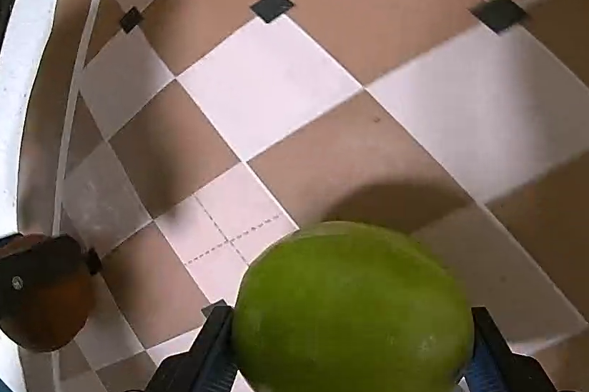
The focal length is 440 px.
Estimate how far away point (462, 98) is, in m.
0.130
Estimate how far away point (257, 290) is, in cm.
9.7
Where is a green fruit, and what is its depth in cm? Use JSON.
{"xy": [353, 333], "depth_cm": 8.7}
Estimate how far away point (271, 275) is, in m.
0.097
